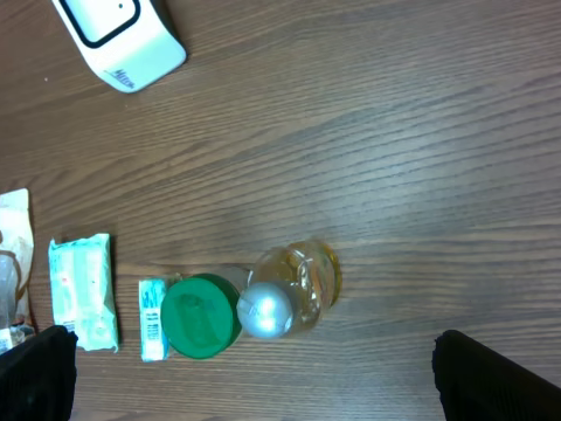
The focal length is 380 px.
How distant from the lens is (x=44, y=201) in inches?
17.74

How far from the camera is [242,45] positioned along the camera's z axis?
1.275 feet

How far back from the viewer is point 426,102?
0.340 metres

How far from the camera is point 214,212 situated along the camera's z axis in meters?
0.390

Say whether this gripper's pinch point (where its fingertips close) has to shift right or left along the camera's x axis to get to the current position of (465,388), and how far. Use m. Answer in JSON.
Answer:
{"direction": "right", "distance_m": 0.044}

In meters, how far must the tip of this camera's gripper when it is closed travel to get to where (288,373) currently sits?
0.294

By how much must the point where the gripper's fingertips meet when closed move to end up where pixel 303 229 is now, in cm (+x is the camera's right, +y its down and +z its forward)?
(2.6, -1.6, 27.0)

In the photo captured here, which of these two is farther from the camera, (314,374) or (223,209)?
(223,209)

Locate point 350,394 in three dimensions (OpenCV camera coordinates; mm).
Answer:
(63, 167, 347)

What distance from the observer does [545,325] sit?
30.9 cm

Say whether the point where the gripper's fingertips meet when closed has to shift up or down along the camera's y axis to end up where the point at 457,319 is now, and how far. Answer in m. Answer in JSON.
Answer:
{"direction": "down", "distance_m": 0.058}

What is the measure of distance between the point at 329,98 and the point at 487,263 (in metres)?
0.201

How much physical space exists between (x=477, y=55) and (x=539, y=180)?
117 mm

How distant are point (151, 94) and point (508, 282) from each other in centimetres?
39.4

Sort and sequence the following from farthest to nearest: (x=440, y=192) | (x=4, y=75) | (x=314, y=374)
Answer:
(x=4, y=75) → (x=314, y=374) → (x=440, y=192)

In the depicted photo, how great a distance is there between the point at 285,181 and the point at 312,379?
18.8 cm

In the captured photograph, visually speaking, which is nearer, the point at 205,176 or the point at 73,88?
the point at 205,176

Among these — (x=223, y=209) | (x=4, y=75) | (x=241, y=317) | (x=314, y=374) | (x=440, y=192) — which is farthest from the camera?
(x=4, y=75)

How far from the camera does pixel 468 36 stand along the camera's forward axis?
333 millimetres

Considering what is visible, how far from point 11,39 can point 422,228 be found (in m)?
0.554

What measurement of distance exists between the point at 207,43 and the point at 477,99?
0.269 m

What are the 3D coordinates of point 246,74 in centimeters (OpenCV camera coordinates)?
(-3.6, -14.0, 38.7)

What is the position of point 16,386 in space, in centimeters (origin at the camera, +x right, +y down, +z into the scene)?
(-5.1, 3.4, 7.1)

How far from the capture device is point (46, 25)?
18.21 inches

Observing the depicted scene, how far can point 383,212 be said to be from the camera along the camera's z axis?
13.60 inches

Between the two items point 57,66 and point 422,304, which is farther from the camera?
point 57,66

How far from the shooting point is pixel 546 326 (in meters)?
0.309
